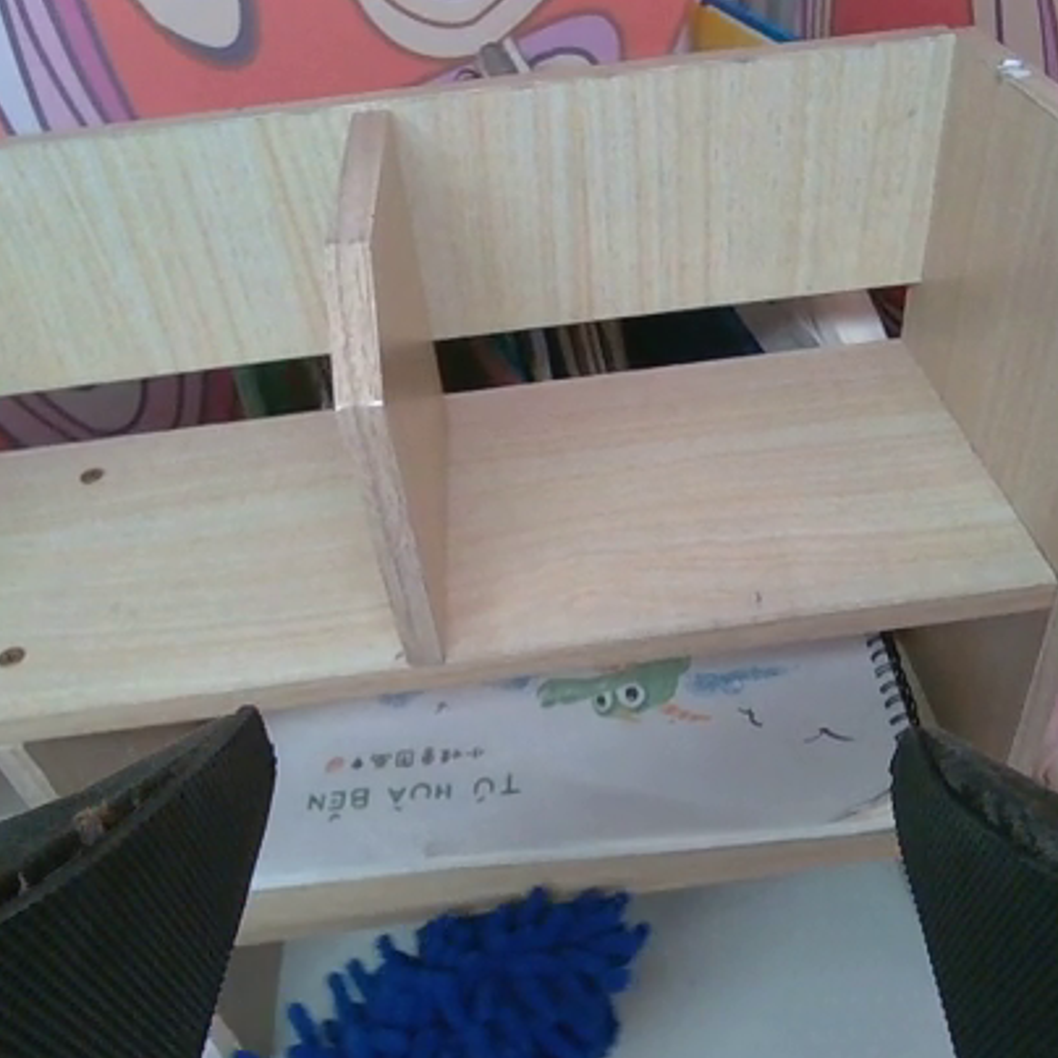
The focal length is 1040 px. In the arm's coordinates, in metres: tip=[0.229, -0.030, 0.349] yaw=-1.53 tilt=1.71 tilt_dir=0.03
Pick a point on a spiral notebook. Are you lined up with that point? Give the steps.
Spiral notebook: pixel (656, 755)
Where the gripper would land if it went straight down: (624, 1047)
Error right in the picture ≈ 0.007 m
Error up in the picture ≈ 0.167 m
Picture right, in the arm's axes = (cos(yaw), sin(yaw)) = (cos(-1.53), sin(-1.53)) = (0.041, -0.999)
Picture up, in the arm's axes = (-sin(yaw), cos(yaw)) = (0.999, 0.041)
Move = error right · picture right + error up · picture up = 0.007 · (0.041, -0.999) + 0.167 · (0.999, 0.041) = (0.167, 0.000) m
Goal = tip + move = (0.229, -0.030) + (0.167, 0.000) = (0.396, -0.030) m
Distance to move = √(0.167² + 0.000²) = 0.167 m
Lined up (within 0.02 m)? 0.167 ≥ 0.02, so no
